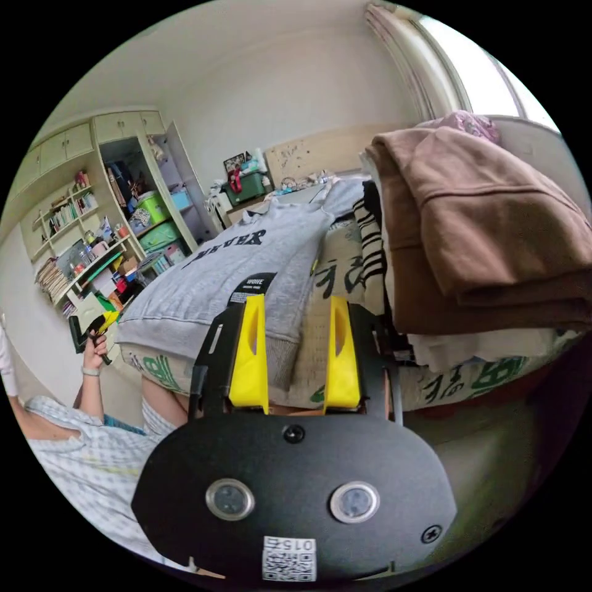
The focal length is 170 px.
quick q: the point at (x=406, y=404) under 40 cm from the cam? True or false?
True

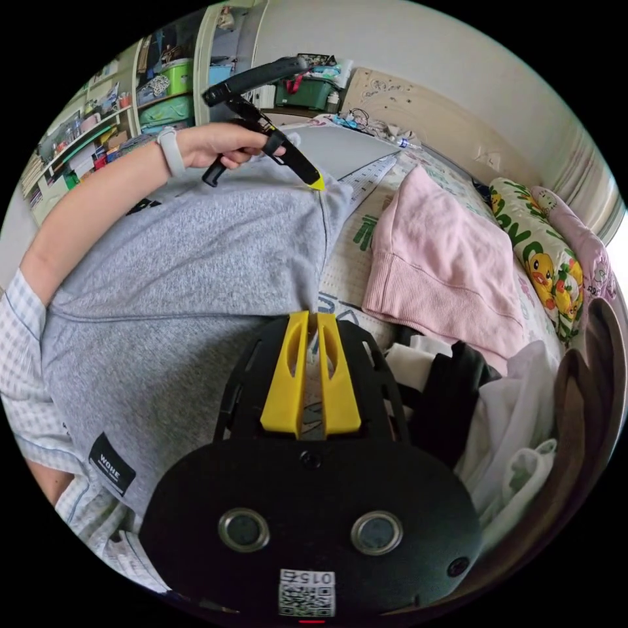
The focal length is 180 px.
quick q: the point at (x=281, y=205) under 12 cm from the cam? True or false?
False

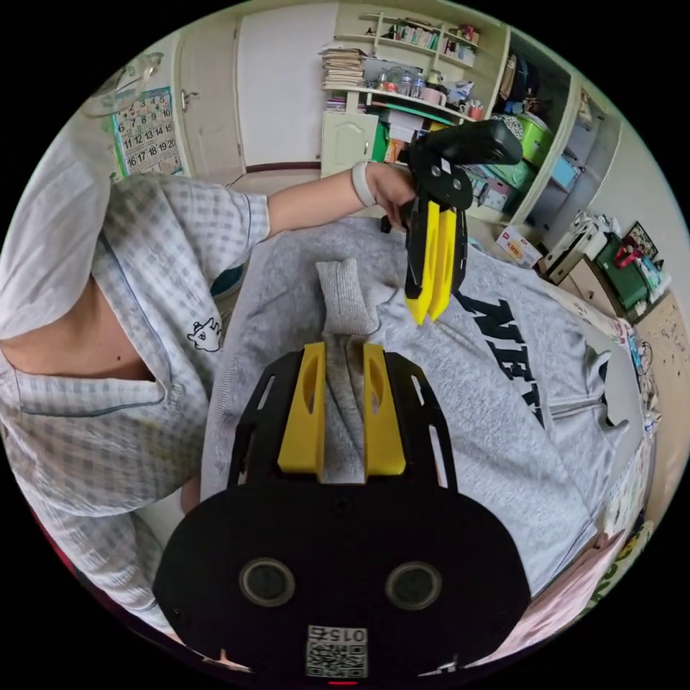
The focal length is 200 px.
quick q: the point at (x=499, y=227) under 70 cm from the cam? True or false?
False

